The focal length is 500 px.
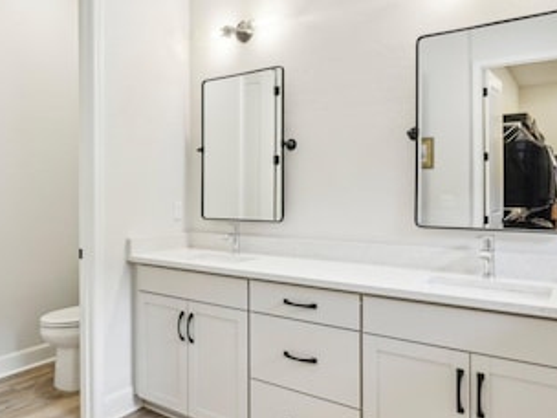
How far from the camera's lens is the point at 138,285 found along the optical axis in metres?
2.60

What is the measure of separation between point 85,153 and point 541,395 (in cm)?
206

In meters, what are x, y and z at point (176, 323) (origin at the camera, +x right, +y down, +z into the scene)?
(-0.53, 0.58, 2.45)

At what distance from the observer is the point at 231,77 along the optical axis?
2856 mm

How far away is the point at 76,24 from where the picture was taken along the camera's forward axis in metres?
3.44

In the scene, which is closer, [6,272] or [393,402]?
[393,402]

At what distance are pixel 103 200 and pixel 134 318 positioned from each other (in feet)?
2.26

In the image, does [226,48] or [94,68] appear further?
[226,48]

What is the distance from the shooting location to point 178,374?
246cm

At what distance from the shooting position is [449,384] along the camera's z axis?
1818 millimetres

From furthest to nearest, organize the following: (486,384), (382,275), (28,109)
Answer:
(28,109) → (382,275) → (486,384)

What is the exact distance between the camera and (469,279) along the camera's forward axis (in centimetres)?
219

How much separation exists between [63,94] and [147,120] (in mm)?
1110

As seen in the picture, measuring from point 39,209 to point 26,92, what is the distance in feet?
2.68

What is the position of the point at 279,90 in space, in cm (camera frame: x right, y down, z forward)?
(-2, -64, 272)

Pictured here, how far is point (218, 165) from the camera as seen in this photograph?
2.91 meters

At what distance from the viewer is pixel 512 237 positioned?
223cm

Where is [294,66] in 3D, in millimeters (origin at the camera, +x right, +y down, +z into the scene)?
(58, -763, 2703)

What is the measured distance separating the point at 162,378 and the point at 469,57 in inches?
81.5

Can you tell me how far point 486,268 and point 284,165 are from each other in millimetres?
1067

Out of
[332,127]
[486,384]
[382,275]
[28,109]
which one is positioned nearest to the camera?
[486,384]

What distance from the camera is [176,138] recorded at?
9.59ft

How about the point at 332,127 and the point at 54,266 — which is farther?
the point at 54,266
